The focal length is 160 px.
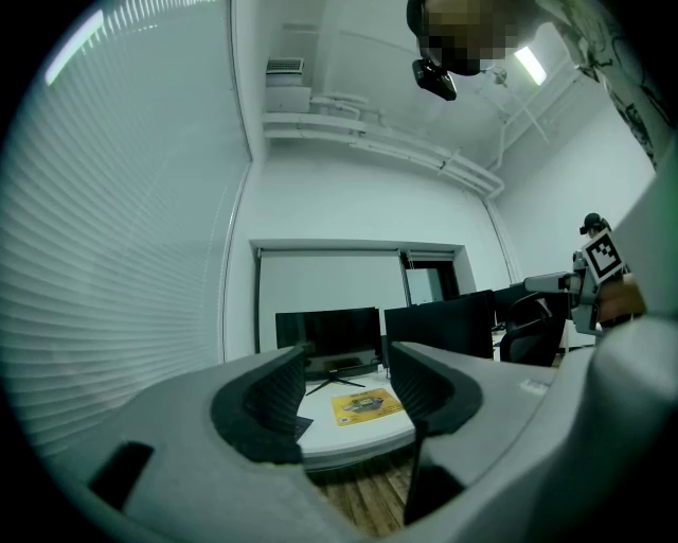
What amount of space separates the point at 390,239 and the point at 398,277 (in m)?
0.362

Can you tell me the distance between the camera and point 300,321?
84.9cm

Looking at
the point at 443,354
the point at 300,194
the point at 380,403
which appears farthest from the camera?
the point at 300,194

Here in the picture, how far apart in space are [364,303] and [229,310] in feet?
3.180

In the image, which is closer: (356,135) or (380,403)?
(380,403)

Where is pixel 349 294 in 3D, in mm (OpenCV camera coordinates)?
(56, 196, 1290)

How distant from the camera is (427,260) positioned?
1.611 meters

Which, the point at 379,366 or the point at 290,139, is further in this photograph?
the point at 290,139

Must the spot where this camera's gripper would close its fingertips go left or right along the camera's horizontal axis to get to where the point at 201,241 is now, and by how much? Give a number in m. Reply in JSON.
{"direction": "left", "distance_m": 0.630}

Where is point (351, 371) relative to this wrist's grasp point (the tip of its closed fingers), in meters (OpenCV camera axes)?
(0.051, 0.609, 0.832)

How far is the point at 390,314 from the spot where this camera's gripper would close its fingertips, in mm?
819

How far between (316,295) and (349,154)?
1.627 m

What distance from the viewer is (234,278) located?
85.3cm

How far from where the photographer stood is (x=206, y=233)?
59.8 centimetres

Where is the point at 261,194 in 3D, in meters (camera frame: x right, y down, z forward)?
(-0.708, -0.662, 1.237)

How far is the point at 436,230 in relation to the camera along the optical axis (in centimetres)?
151.8

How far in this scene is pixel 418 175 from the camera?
1784mm

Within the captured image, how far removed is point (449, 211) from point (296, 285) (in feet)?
6.349

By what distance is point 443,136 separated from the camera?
65.82 inches

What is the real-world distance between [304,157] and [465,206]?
218.3 centimetres

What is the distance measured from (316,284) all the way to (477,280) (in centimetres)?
168.5

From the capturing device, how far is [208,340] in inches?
22.49

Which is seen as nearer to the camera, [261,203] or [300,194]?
[261,203]

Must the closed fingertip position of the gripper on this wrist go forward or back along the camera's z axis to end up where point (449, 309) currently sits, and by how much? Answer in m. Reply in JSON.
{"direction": "forward", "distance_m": 0.572}

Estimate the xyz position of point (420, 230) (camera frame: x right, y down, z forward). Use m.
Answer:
(0.765, -0.390, 1.459)

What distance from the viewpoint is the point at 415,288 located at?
1729 millimetres

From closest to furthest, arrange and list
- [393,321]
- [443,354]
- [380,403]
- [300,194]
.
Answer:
1. [443,354]
2. [380,403]
3. [393,321]
4. [300,194]
